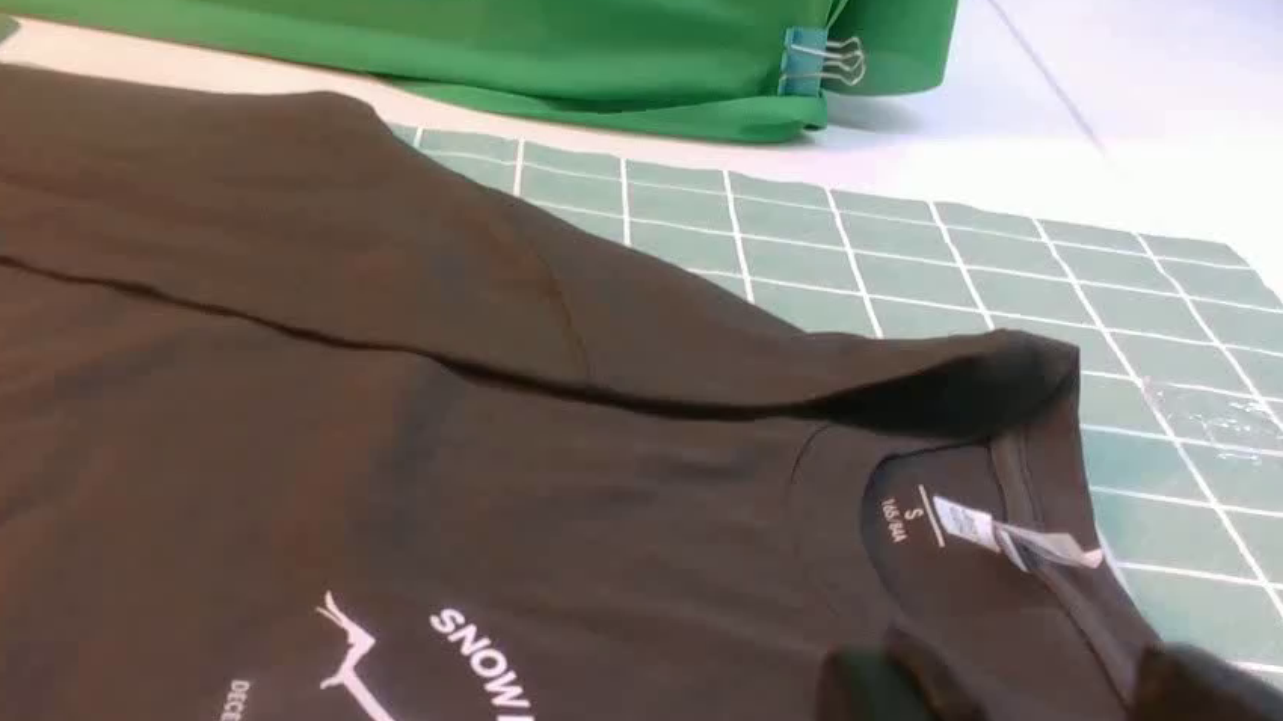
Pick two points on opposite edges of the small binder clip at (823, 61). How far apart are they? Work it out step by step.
Actual span ≈ 4.2 cm
Edges: (781, 61), (865, 61)
Span in the image = 865 - 781 = 84 px
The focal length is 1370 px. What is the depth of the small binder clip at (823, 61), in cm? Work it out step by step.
Depth = focal length * actual span / span in the image = 1370 * 4.2 / 84 = 68.5 cm
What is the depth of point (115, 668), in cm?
32.5
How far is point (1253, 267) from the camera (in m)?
0.62
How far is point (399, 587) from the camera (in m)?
0.36
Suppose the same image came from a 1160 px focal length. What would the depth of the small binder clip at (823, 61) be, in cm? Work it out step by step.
Depth = focal length * actual span / span in the image = 1160 * 4.2 / 84 = 58.0 cm
